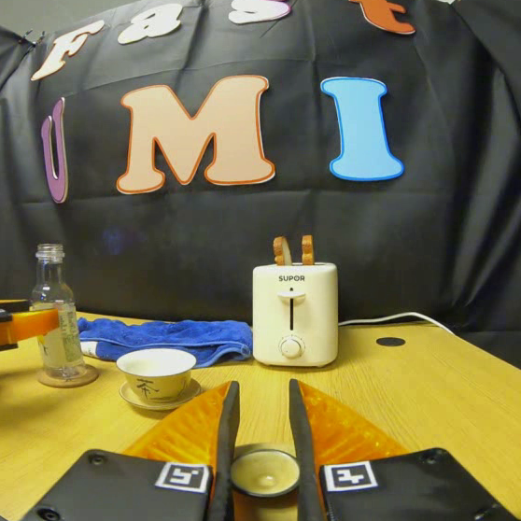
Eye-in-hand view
- To centre the white teacup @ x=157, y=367, which direction would be counterproductive to pan, left or right?
- right
- Camera's view: is leftward or rightward the way to push the white toaster so it ends up touching the white teacup?
- leftward
- After mirroring the image left-to-right, would the white toaster sit to the left or right of the bottle @ x=65, y=367?
- left
- To find the bottle @ x=65, y=367 in a copy of this photo rotated 180 degrees, should you look on the left or right?
- right
